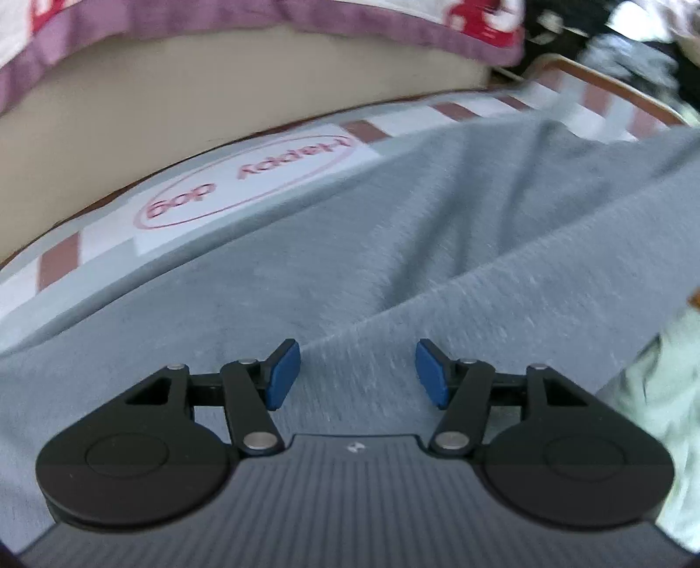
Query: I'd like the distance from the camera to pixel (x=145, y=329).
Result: The depth is 6.7 inches.
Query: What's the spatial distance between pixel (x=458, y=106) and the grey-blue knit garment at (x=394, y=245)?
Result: My estimate is 14.4 inches.
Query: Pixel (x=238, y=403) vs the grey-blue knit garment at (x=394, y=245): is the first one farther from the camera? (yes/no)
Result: No
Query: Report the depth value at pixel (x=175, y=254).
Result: 8.0 inches, roughly.
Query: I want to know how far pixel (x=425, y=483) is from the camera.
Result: About 2.0 inches.
